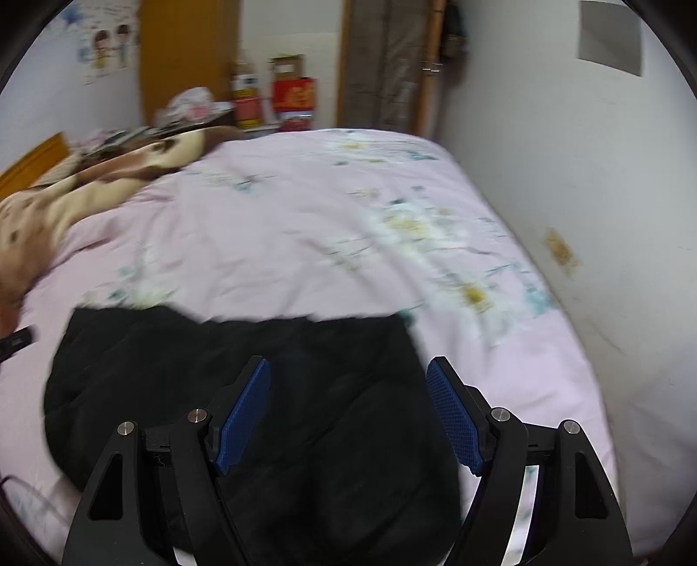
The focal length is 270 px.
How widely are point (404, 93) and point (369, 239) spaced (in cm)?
281.6

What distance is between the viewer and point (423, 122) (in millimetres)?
1735

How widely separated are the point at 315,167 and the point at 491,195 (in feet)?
4.39

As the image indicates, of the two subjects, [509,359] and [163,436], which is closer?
[163,436]

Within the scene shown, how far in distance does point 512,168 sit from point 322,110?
1.87 metres

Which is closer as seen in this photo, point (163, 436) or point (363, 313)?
point (163, 436)

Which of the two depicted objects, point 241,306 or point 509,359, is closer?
point 509,359

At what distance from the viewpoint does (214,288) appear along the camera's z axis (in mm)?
420

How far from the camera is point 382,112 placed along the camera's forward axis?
246.2 cm

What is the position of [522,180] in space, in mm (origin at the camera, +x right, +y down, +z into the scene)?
(985, -630, 1164)

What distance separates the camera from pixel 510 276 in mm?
381

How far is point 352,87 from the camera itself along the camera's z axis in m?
2.20

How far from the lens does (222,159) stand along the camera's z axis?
79.9 centimetres

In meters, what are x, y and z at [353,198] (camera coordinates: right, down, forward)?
(0.018, -0.216, 0.588)

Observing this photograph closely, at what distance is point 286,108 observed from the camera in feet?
6.66

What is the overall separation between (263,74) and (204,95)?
881 mm

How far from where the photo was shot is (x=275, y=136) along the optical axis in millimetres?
939
